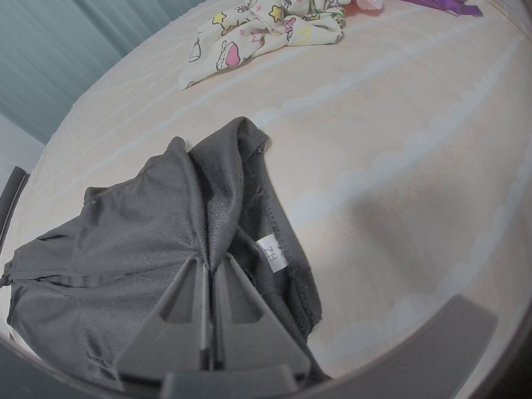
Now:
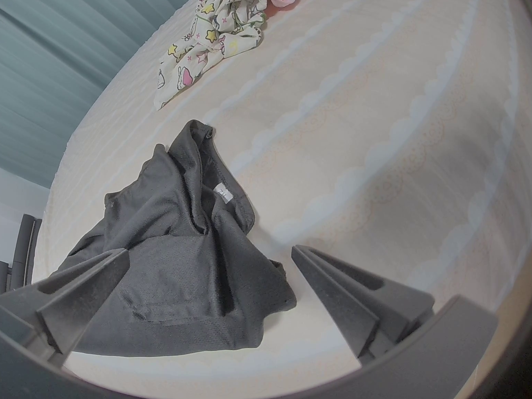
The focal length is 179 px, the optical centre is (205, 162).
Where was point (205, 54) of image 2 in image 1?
[262, 34]
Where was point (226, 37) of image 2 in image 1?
[297, 20]
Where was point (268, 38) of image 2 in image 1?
[351, 38]
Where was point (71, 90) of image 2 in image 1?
[90, 50]
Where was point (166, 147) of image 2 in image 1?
[188, 145]
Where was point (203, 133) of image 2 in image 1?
[256, 143]
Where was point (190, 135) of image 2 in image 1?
[235, 140]
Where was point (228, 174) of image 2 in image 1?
[285, 223]
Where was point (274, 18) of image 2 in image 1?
[355, 18]
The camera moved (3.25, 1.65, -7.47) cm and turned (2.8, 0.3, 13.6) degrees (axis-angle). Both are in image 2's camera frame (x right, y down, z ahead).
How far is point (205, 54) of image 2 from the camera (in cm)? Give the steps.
Match in image 1: (262, 34)
Lens distortion: too large to triangulate
Depth ≈ 27.1 cm
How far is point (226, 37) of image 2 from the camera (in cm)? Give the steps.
Match in image 1: (297, 20)
Lens distortion: too large to triangulate
Depth ≈ 24.5 cm
